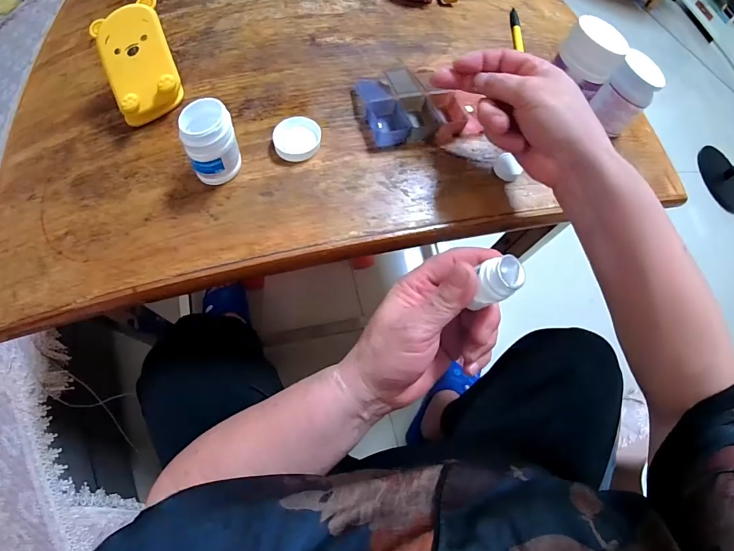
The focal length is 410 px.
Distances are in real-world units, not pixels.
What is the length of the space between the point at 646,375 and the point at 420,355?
0.186 metres

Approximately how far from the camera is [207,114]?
0.873 feet

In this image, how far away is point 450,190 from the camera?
1.104 feet

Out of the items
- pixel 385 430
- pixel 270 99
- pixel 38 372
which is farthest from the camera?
pixel 385 430

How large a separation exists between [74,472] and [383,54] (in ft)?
2.457

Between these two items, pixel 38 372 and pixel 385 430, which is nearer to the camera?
pixel 38 372

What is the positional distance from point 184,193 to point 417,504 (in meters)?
0.298

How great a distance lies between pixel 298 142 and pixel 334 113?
0.052 meters

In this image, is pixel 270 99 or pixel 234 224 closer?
pixel 234 224

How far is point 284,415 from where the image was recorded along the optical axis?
0.962 feet

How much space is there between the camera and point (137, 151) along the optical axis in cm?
32.4

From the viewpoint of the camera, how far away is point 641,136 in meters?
0.397

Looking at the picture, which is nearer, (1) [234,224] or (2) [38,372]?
(1) [234,224]

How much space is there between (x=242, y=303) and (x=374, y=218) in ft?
1.990

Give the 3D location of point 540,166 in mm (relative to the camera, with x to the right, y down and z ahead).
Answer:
(123, -80, 272)

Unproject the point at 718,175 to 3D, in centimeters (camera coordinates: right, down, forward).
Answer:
(168.6, -52.9, 142.5)

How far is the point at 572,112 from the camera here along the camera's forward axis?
23.0 cm

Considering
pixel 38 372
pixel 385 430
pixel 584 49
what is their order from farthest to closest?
1. pixel 385 430
2. pixel 38 372
3. pixel 584 49

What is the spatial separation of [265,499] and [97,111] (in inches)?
15.19

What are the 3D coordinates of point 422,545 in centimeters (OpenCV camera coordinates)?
(3.1, 16.5, 21.2)

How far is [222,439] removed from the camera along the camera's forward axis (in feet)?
1.010

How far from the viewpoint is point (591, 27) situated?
261 mm

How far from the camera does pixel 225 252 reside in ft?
0.989
